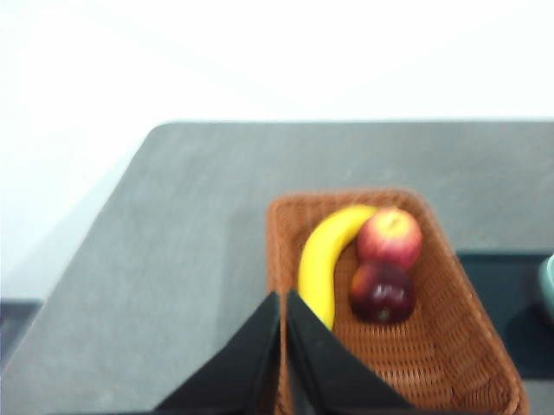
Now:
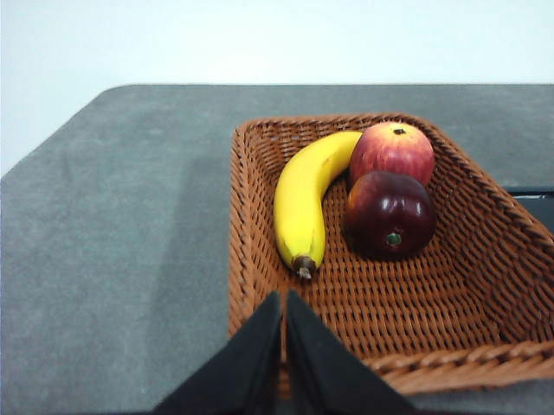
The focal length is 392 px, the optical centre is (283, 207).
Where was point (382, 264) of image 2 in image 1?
[376, 326]
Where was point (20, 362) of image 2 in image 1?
[133, 395]
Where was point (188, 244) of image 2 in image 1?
[235, 299]
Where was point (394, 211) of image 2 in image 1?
[384, 296]
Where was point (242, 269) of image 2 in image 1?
hidden
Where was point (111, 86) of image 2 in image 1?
[158, 122]
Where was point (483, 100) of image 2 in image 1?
[487, 141]
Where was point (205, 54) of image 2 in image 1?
[240, 95]
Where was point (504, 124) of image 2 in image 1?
[500, 172]
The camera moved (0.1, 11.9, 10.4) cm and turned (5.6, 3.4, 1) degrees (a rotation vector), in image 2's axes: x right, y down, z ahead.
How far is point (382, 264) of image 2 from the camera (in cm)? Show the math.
Match in image 1: (376, 326)
Lens distortion: small
Without the rotation = (376, 326) rotated by (-5.6, -3.4, -1) degrees = (357, 366)
Parallax in y = 366 - 264 = 102 px
Pixels from centre = 366 - 207 = 159 px
Depth = (focal length × move down - pixels from centre × move ahead) / parallax = (392 × 11.9 - 159 × 10.4) / 102 = (4664.8 - 1653.6) / 102 = 3011.2 / 102 = 29.5 cm
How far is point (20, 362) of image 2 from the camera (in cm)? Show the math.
Match in image 1: (133, 395)
Lens distortion: small
Without the rotation = (133, 395) rotated by (-5.6, -3.4, -1) degrees = (100, 453)
Parallax in y = 453 - 362 = 91 px
Pixels from centre = 453 - 207 = 246 px
Depth = (focal length × move down - pixels from centre × move ahead) / parallax = (392 × 11.9 - 246 × 10.4) / 91 = (4664.8 - 2558.4) / 91 = 2106.4 / 91 = 23.1 cm
